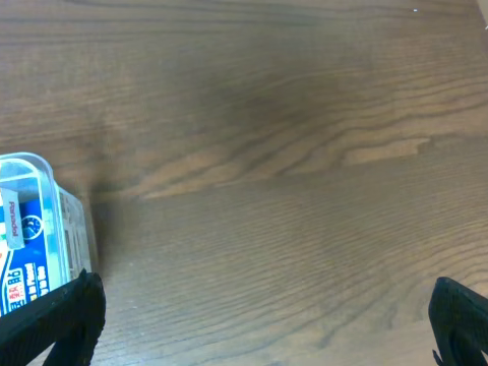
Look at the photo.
<question>Left or right: where is the container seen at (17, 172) relative to the jaws?</question>
<answer>Left, as far as I can tell.</answer>
<question>If we only count the gripper's forward direction, how far is the container from the fingertips (centimeters)?</question>
<answer>Approx. 16.1 cm.</answer>
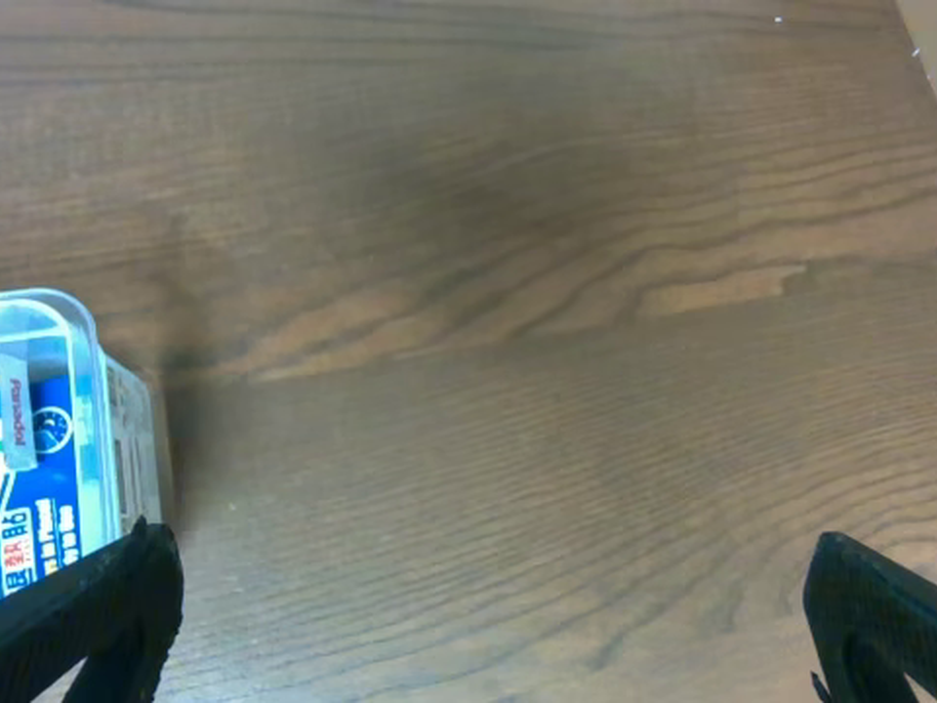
<question>Left or right: where is the container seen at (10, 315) relative to the jaws?</question>
<answer>Left, as far as I can tell.</answer>
<question>If we only count the gripper's forward direction, how far is the container from the fingertips (centimeters)?</question>
<answer>Approx. 15.9 cm.</answer>
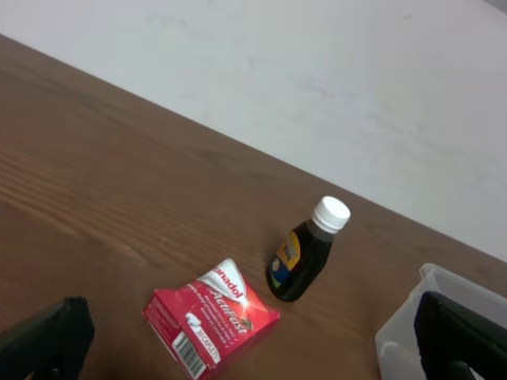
<question>Left or right: where is the bottle relative to the jaws?</question>
<answer>Right, as far as I can tell.</answer>
<question>If we only count the gripper's forward direction, how far is the bottle from the fingertips (centimeters)?</question>
<answer>Approx. 19.1 cm.</answer>
